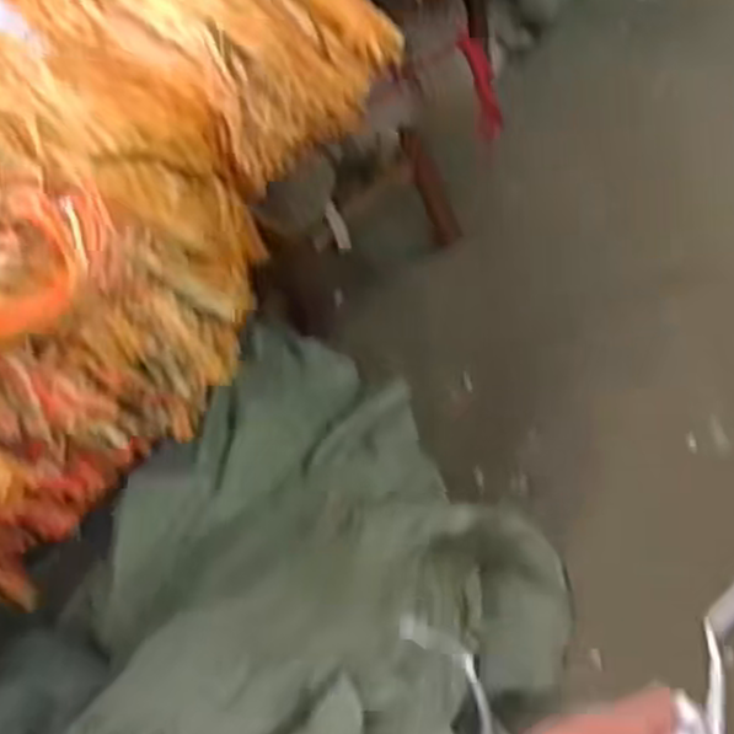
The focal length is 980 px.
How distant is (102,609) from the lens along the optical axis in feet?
3.88

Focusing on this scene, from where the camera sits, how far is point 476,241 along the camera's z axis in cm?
156.1

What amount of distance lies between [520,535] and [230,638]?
40.9 centimetres

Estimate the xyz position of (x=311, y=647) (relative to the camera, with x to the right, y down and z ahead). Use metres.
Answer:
(-0.054, 0.303, 1.098)

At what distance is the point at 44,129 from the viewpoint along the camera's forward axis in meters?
0.84

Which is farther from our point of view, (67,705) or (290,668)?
(67,705)

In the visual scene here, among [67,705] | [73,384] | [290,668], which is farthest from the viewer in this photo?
[67,705]

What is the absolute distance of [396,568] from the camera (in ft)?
3.93

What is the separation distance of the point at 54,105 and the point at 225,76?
153 millimetres

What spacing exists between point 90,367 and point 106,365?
0.037ft

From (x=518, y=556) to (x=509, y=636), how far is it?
101mm

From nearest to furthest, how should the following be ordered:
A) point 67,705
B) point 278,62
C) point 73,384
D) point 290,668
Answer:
1. point 73,384
2. point 278,62
3. point 290,668
4. point 67,705

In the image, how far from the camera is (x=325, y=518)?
122.6 cm

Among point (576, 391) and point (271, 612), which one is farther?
point (576, 391)

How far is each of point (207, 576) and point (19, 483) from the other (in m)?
0.44

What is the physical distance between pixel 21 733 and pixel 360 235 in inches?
32.63

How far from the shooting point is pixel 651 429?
1.46 meters

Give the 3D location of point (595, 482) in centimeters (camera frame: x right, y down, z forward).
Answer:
(34.9, 17.5, 145.9)

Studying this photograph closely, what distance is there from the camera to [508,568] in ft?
4.20

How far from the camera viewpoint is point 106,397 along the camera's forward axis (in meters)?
0.77

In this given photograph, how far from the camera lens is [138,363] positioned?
0.78 m

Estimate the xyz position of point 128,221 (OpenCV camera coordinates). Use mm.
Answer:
(-180, -113, 787)

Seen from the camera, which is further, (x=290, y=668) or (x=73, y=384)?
(x=290, y=668)
